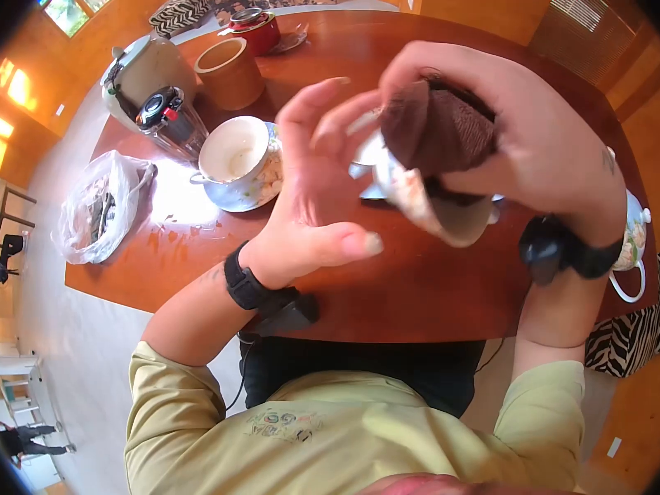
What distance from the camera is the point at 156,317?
247 mm

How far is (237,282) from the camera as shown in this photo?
0.215 meters

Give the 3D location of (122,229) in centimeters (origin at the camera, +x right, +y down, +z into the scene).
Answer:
(-37.4, -3.5, 34.4)

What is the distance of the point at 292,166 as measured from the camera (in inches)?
6.60

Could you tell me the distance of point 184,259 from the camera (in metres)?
0.343

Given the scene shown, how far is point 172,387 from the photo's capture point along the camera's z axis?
0.211m

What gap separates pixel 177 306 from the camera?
0.240 metres

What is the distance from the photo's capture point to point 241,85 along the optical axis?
0.339 m

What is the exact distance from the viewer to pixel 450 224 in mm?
158

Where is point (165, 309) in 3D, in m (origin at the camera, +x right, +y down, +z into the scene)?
(-0.192, 0.070, 0.244)

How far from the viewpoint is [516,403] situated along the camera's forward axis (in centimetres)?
19.1

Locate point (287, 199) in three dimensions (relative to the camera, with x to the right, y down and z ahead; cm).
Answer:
(-2.9, -3.3, 17.2)
